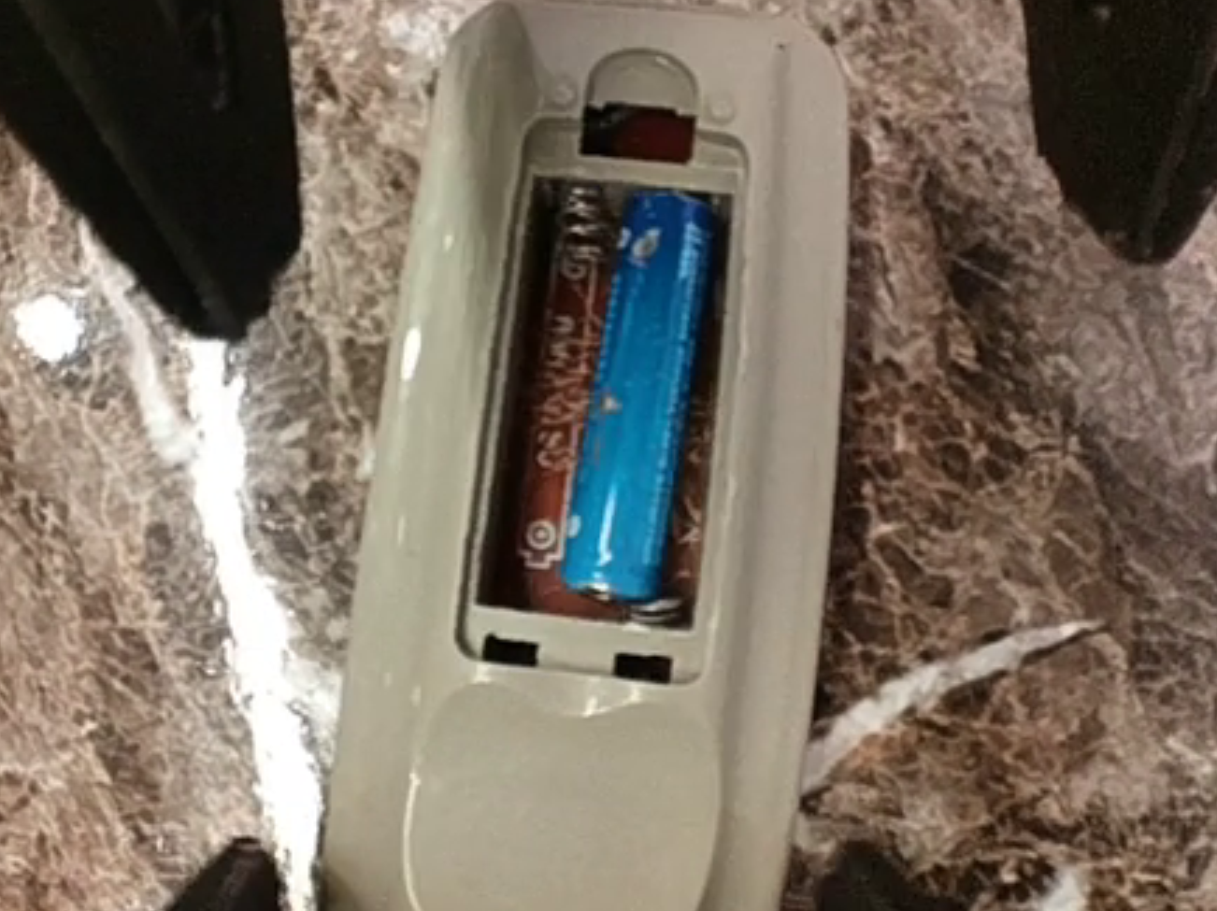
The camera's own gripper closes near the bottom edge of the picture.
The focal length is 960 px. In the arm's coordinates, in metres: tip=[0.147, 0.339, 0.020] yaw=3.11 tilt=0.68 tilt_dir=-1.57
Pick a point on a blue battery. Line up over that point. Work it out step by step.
Blue battery: pixel (618, 517)
Going straight down, the gripper lands at: (555, 893)
Error right in the picture ≈ 0.007 m
Error up in the picture ≈ 0.040 m
Picture right, in the arm's axes = (cos(yaw), sin(yaw)) = (cos(3.11), sin(3.11)) = (-1.000, 0.032)
Picture up, in the arm's axes = (-sin(yaw), cos(yaw)) = (-0.032, -1.000)
Move = error right × picture right + error up × picture up = 0.007 × (-1.000, 0.032) + 0.040 × (-0.032, -1.000) = (-0.008, -0.040) m
Target = tip + move = (0.147, 0.339) + (-0.008, -0.040) = (0.139, 0.299) m
Distance to move = √((-0.008)² + (-0.040)²) = 0.041 m
Lined up already (within 0.02 m)? 0.041 ≥ 0.02, so no
